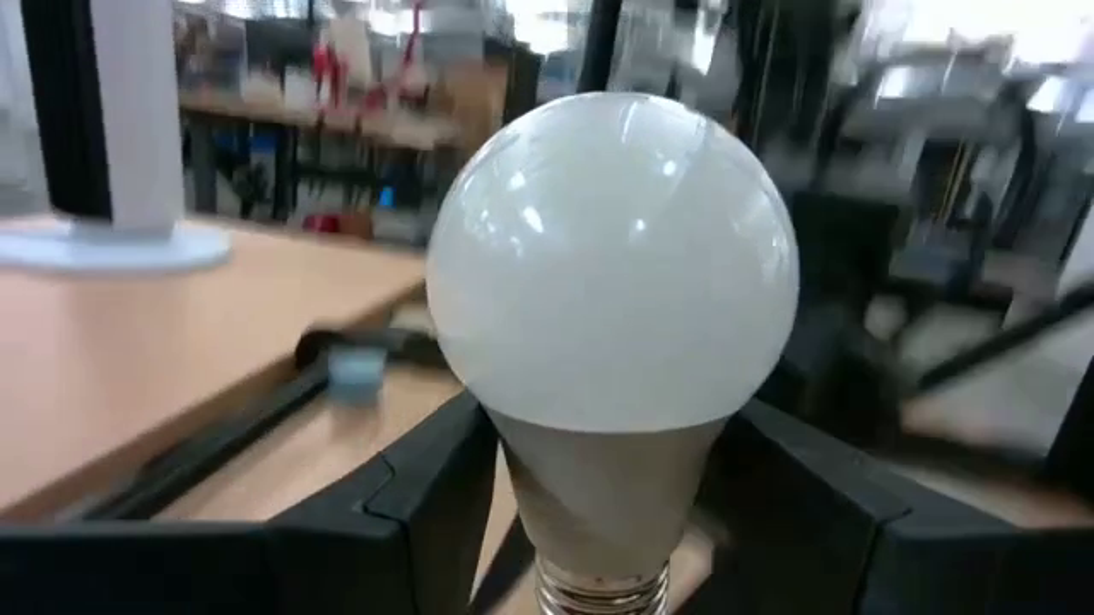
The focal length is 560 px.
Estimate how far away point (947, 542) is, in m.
0.049
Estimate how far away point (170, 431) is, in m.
0.447
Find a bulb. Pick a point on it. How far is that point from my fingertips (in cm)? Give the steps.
Where the fingertips would meet: at (603, 409), depth ≈ 11.0 cm
Bulb: at (612, 265), depth ≈ 7.0 cm
Ahead = object depth - fingertip depth = 7.0 - 11.0 = -4.0 cm
Right of the fingertips ≈ -0.2 cm
Down from the fingertips ≈ -2.5 cm
Straight-line distance = sqrt(ahead^2 + right^2 + down^2) = sqrt((-4.0)^2 + (-0.2)^2 + (-2.5)^2) = 4.7 cm
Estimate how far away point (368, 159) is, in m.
3.111
